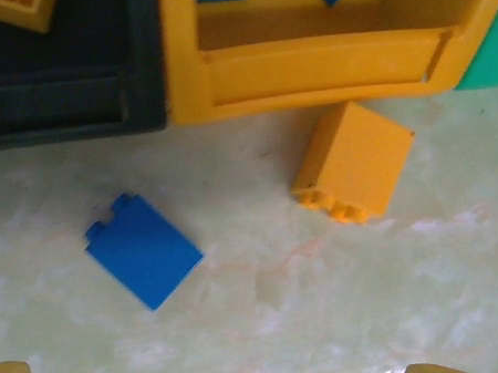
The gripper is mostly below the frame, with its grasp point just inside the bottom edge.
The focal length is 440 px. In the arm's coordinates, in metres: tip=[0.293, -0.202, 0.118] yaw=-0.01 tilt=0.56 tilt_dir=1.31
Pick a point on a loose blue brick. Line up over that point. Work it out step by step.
Loose blue brick: at (142, 251)
Spot straight below the gripper: (182, 294)
Error right in the image ≈ -0.017 m
Error up in the image ≈ 0.020 m
Image right, in the arm's axes = (cos(yaw), sin(yaw)) = (cos(-0.01), sin(-0.01)) = (1.000, -0.010)
Image up, in the arm's axes = (-sin(yaw), cos(yaw)) = (0.010, 1.000)
Move = error right × image right + error up × image up = -0.017 × (1.000, -0.010) + 0.020 × (0.010, 1.000) = (-0.017, 0.020) m
New position = tip + move = (0.293, -0.202) + (-0.017, 0.020) = (0.276, -0.182) m
Distance to move = √((-0.017)² + 0.020²) = 0.026 m
Lined up already (within 0.02 m)? 0.026 ≥ 0.02, so no
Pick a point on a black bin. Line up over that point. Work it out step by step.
Black bin: at (0, 111)
Spot straight below the gripper: (182, 294)
Error right in the image ≈ -0.066 m
Error up in the image ≈ 0.068 m
Image right, in the arm's axes = (cos(yaw), sin(yaw)) = (cos(-0.01), sin(-0.01)) = (1.000, -0.010)
Image up, in the arm's axes = (-sin(yaw), cos(yaw)) = (0.010, 1.000)
Move = error right × image right + error up × image up = -0.066 × (1.000, -0.010) + 0.068 × (0.010, 1.000) = (-0.065, 0.069) m
New position = tip + move = (0.293, -0.202) + (-0.065, 0.069) = (0.228, -0.133) m
Distance to move = √((-0.065)² + 0.069²) = 0.095 m
Lined up already (within 0.02 m)? 0.095 ≥ 0.02, so no
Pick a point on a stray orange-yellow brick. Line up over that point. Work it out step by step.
Stray orange-yellow brick: at (352, 165)
Spot straight below the gripper: (182, 294)
Error right in the image ≈ 0.065 m
Error up in the image ≈ 0.056 m
Image right, in the arm's axes = (cos(yaw), sin(yaw)) = (cos(-0.01), sin(-0.01)) = (1.000, -0.010)
Image up, in the arm's axes = (-sin(yaw), cos(yaw)) = (0.010, 1.000)
Move = error right × image right + error up × image up = 0.065 × (1.000, -0.010) + 0.056 × (0.010, 1.000) = (0.066, 0.055) m
New position = tip + move = (0.293, -0.202) + (0.066, 0.055) = (0.359, -0.147) m
Distance to move = √(0.066² + 0.055²) = 0.086 m
Lined up already (within 0.02 m)? 0.086 ≥ 0.02, so no
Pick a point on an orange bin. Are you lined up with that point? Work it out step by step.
Orange bin: at (322, 62)
Spot straight below the gripper: (182, 294)
Error right in the image ≈ 0.048 m
Error up in the image ≈ 0.091 m
Image right, in the arm's axes = (cos(yaw), sin(yaw)) = (cos(-0.01), sin(-0.01)) = (1.000, -0.010)
Image up, in the arm's axes = (-sin(yaw), cos(yaw)) = (0.010, 1.000)
Move = error right × image right + error up × image up = 0.048 × (1.000, -0.010) + 0.091 × (0.010, 1.000) = (0.049, 0.091) m
New position = tip + move = (0.293, -0.202) + (0.049, 0.091) = (0.342, -0.111) m
Distance to move = √(0.049² + 0.091²) = 0.103 m
Lined up (within 0.02 m)? 0.103 ≥ 0.02, so no
